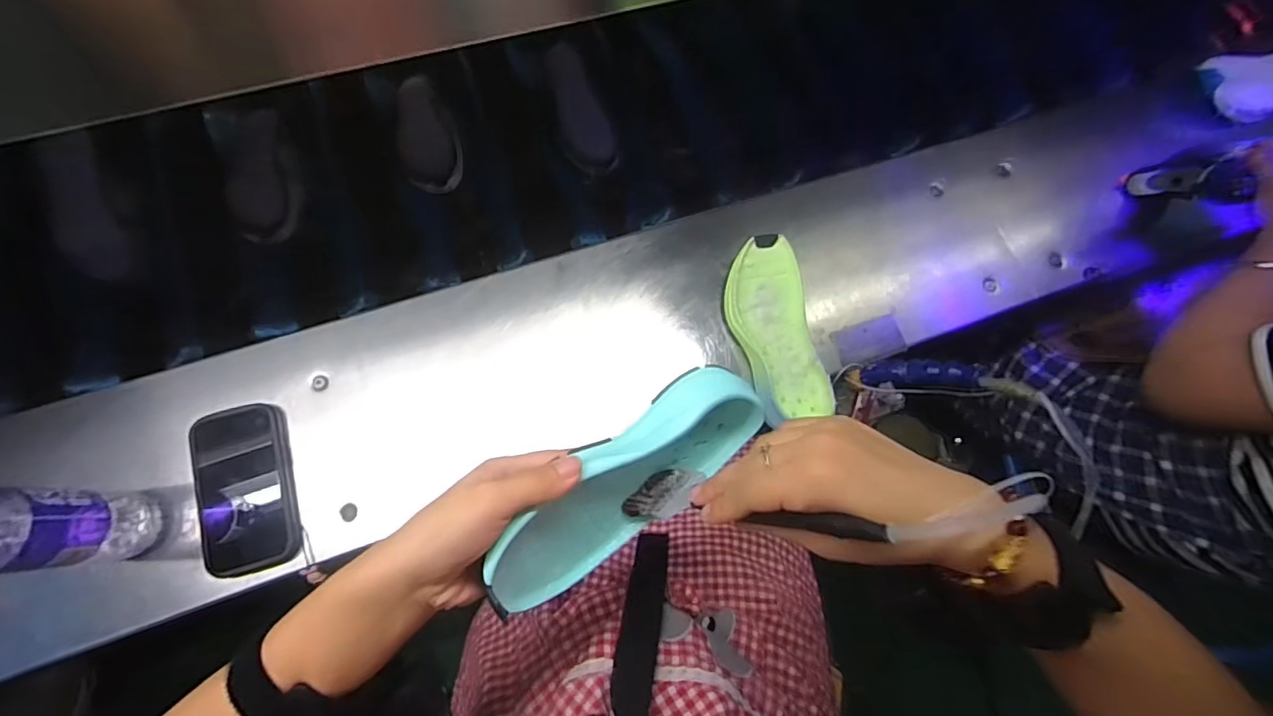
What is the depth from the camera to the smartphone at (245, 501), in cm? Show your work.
Edges: (230, 409), (254, 573)
True span parallel to the image plane ≈ 16.3 cm
Span in pixels = sqrt((254 - 230)^2 + (573 - 409)^2) = 166 px
Focal length ≈ 540 px
Depth = focal length * true span / span in pixels = 540 * 16.3 / 166 = 53.0 cm
